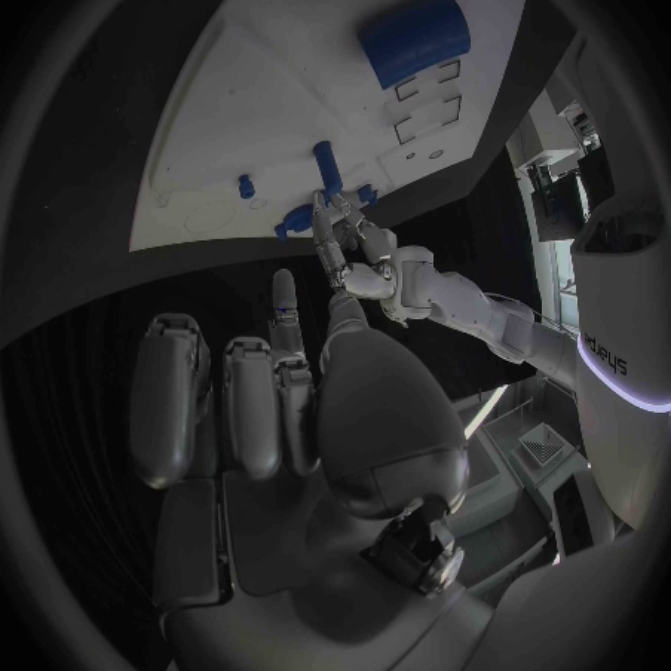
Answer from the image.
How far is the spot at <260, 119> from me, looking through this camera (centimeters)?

9.4 centimeters

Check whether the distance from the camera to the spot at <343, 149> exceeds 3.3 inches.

yes

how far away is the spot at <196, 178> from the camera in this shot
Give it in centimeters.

11.1 centimeters

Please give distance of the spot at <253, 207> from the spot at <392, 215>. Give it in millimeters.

468 millimeters

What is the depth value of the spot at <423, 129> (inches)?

5.9 inches

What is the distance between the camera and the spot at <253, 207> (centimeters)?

22.1 centimeters

